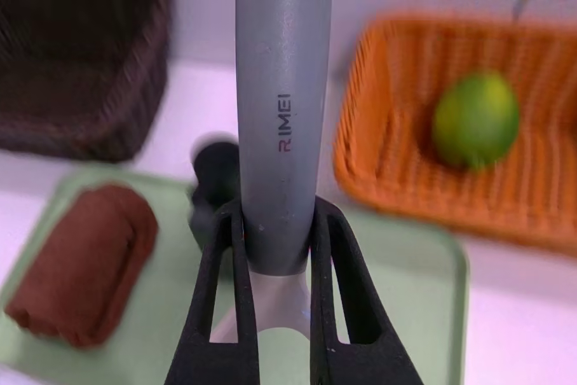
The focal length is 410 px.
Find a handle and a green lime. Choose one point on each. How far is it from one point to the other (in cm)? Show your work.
Handle: pixel (281, 115), depth ≈ 11.2 cm
Green lime: pixel (475, 119), depth ≈ 32.0 cm
Gap across the image ≈ 18.2 cm
Depth gap = 32.0 - 11.2 = 20.8 cm
Straight-line distance = sqrt(gap across the image^2 + depth gap^2) = sqrt(18.2^2 + 20.8^2) = 27.6 cm
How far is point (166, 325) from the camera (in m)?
0.347
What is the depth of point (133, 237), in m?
0.359
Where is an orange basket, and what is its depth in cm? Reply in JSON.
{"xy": [398, 191], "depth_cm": 28.1}
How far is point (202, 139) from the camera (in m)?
0.445
